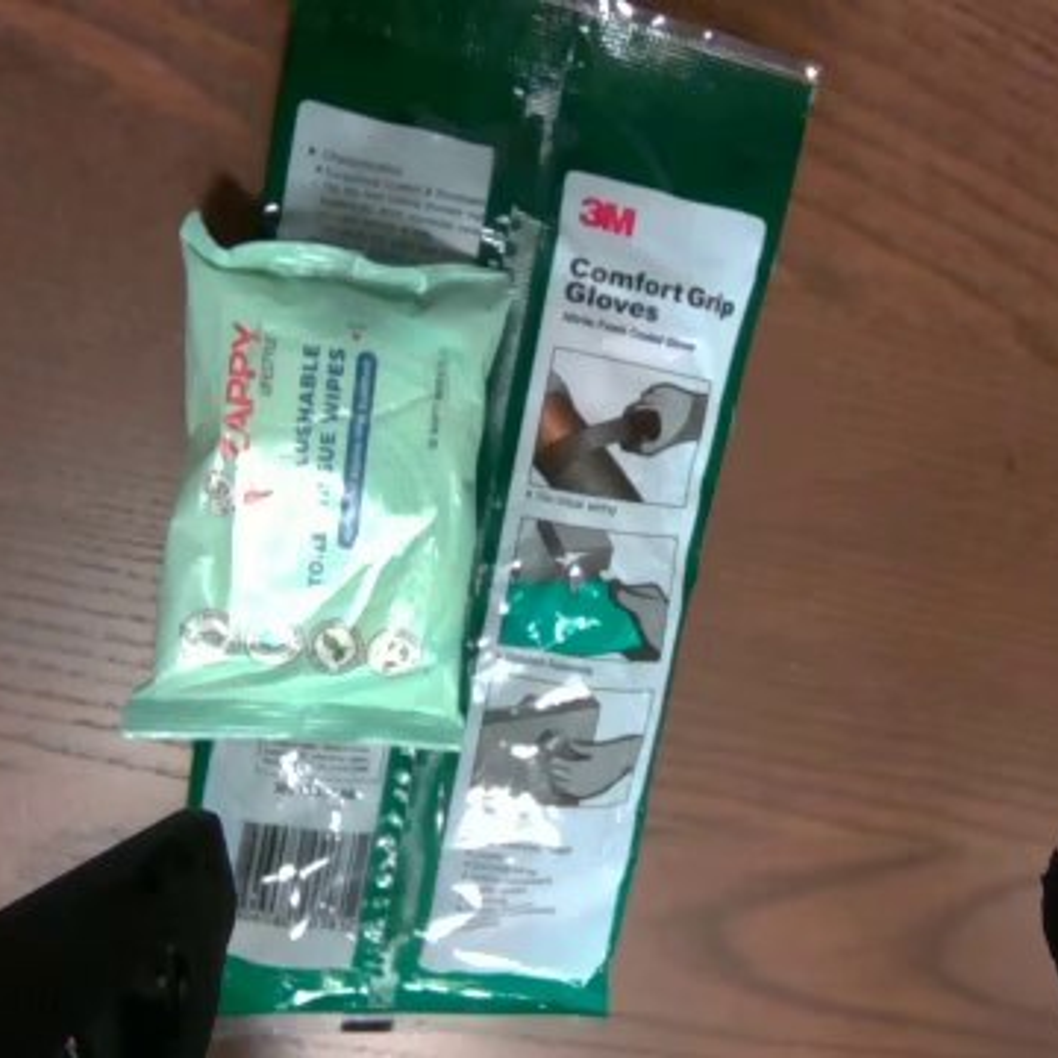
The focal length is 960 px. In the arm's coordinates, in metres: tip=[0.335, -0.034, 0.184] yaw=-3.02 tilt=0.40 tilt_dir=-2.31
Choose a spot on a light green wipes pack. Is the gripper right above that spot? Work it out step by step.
Light green wipes pack: pixel (342, 342)
Where the gripper would land: (443, 542)
Offset right in the image ≈ -0.023 m
Offset up in the image ≈ 0.050 m
Image right, in the arm's axes = (cos(yaw), sin(yaw)) = (cos(-3.02), sin(-3.02)) = (-0.993, -0.121)
Image up, in the arm's axes = (-sin(yaw), cos(yaw)) = (0.121, -0.993)
Move = offset right · image right + offset up · image up = -0.023 · (-0.993, -0.121) + 0.050 · (0.121, -0.993) = (0.029, -0.047) m
Target = tip + move = (0.335, -0.034) + (0.029, -0.047) = (0.364, -0.081) m
Length of the move = √(0.029² + (-0.047)²) = 0.055 m
Lined up (within 0.02 m)? 0.055 ≥ 0.02, so no
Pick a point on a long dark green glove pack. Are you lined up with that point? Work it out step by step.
Long dark green glove pack: pixel (551, 142)
Where the gripper would land: (443, 542)
Offset right in the image ≈ 0.032 m
Offset up in the image ≈ 0.102 m
Image right, in the arm's axes = (cos(yaw), sin(yaw)) = (cos(-3.02), sin(-3.02)) = (-0.993, -0.121)
Image up, in the arm's axes = (-sin(yaw), cos(yaw)) = (0.121, -0.993)
Move = offset right · image right + offset up · image up = 0.032 · (-0.993, -0.121) + 0.102 · (0.121, -0.993) = (-0.019, -0.105) m
Target = tip + move = (0.335, -0.034) + (-0.019, -0.105) = (0.316, -0.139) m
Length of the move = √((-0.019)² + (-0.105)²) = 0.107 m
Lined up (within 0.02 m)? 0.107 ≥ 0.02, so no
